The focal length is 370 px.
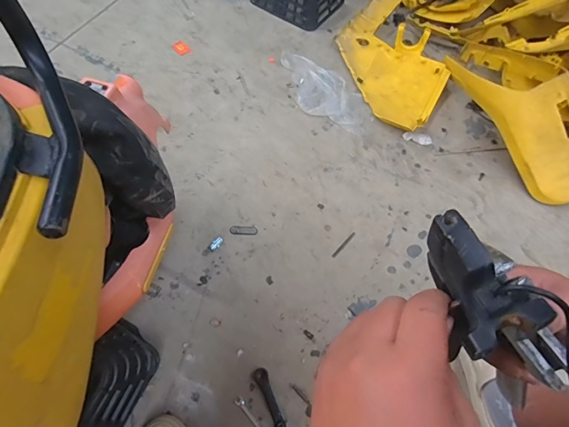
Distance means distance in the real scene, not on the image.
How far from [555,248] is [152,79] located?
4.279ft

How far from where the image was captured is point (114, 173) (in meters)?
0.443

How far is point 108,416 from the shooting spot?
0.620 metres

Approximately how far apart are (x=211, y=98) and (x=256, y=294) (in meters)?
0.659

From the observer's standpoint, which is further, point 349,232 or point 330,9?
point 330,9

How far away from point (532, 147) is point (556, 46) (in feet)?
1.344

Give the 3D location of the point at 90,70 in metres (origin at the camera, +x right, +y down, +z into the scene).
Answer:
(-0.642, -0.475, 1.211)

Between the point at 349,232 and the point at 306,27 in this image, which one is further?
the point at 306,27

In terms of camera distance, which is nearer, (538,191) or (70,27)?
(538,191)

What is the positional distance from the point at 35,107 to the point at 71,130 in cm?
4.4

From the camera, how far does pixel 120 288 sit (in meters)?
0.584

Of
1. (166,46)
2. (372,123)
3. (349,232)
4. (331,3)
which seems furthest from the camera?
(331,3)

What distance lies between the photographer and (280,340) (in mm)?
817

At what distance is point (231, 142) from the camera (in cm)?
108.9

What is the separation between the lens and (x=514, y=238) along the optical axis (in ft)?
3.245

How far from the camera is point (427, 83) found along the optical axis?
122.9 cm

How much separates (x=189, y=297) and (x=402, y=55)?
108.4 centimetres

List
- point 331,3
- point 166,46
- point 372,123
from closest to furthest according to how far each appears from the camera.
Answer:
point 372,123, point 166,46, point 331,3

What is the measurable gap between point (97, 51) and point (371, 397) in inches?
56.48

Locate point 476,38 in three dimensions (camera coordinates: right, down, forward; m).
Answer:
(0.699, -0.636, 1.327)

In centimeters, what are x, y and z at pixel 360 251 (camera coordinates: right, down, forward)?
(19.5, 9.9, 94.1)

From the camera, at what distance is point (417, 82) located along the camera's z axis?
4.083 ft

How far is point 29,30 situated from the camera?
30.1cm
